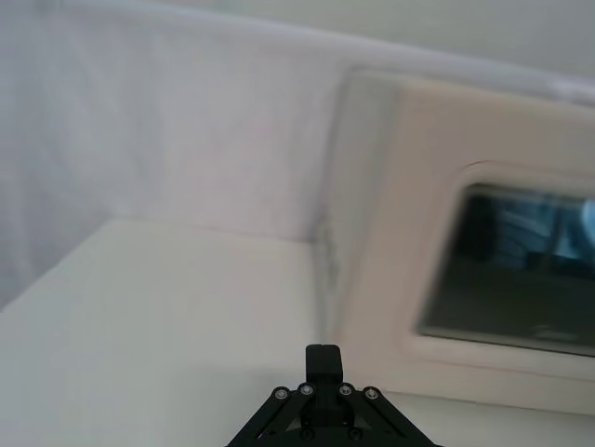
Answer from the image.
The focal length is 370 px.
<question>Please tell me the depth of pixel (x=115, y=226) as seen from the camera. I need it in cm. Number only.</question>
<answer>53.0</answer>
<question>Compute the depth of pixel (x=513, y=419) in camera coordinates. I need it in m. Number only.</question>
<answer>0.345</answer>
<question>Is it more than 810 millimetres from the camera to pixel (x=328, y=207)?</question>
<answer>no</answer>
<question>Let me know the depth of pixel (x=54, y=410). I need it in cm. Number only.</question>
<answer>27.7</answer>
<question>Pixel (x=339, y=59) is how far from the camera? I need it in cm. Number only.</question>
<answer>46.6</answer>
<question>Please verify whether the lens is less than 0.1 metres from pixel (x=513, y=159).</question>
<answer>no</answer>
